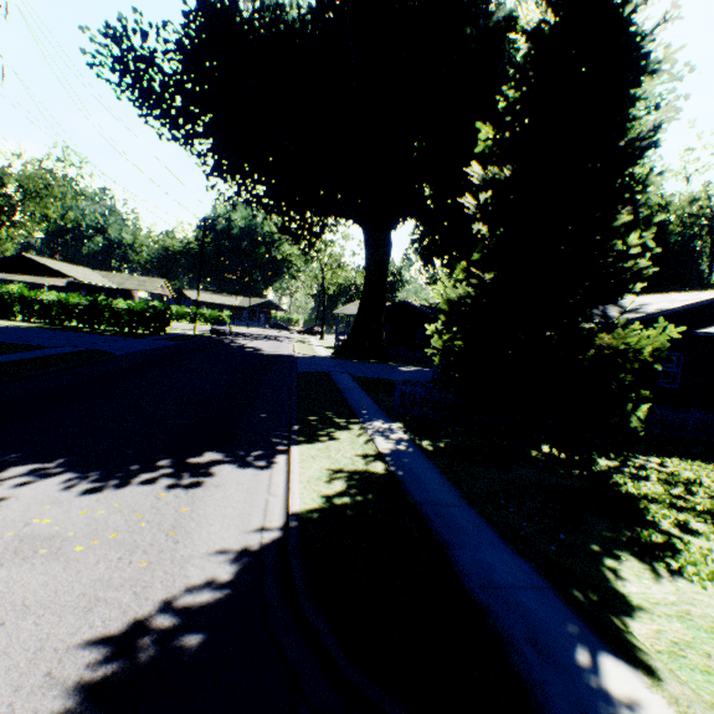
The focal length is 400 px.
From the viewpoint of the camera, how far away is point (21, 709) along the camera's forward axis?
2.93 metres

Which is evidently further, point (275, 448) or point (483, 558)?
point (275, 448)

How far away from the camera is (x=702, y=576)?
18.6 ft

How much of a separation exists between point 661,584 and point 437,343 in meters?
7.39

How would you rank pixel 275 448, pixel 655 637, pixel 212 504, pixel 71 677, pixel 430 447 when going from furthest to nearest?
pixel 430 447, pixel 275 448, pixel 212 504, pixel 655 637, pixel 71 677

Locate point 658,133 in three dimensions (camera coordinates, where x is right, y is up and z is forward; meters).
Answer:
(7.28, 5.39, 9.41)

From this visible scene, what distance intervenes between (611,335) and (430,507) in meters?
6.52

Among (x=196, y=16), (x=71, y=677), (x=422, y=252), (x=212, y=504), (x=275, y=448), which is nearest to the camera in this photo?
(x=71, y=677)

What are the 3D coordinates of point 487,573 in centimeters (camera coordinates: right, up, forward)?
(167, -278, 509)

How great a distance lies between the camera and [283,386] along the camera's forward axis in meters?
17.8

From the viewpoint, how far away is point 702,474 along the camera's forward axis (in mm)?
10940

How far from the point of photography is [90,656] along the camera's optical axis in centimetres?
342

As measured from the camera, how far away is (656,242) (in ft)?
122

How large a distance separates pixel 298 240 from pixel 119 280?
39423mm

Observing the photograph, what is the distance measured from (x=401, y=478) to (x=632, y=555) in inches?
156

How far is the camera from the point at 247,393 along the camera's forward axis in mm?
15395

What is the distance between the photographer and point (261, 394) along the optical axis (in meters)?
15.5

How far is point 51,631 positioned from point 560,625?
5.00 meters

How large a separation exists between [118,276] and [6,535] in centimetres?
6587

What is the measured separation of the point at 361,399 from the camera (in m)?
16.3

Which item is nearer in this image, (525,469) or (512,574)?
(512,574)

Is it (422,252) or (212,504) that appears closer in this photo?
(212,504)

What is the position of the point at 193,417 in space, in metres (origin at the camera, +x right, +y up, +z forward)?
(-4.52, -1.69, 11.07)
